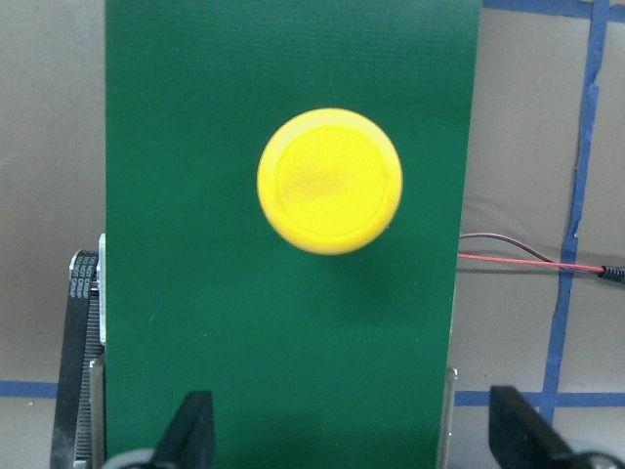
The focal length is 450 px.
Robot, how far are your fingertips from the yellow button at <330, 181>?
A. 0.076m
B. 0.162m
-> A
